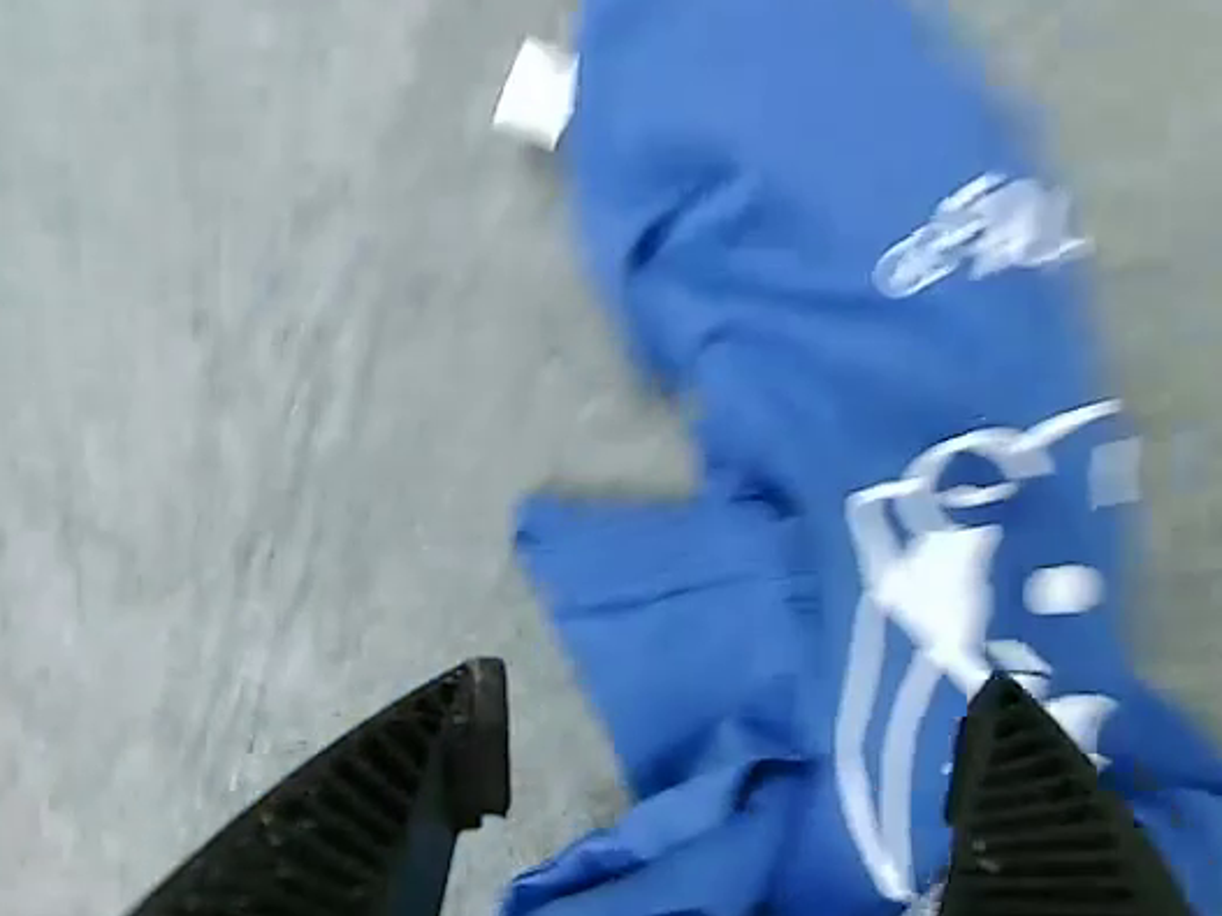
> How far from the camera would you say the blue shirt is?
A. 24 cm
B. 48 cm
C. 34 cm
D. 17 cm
A. 24 cm
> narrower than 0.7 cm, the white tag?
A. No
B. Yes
A. No
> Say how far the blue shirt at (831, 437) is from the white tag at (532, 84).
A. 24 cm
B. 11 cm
B. 11 cm
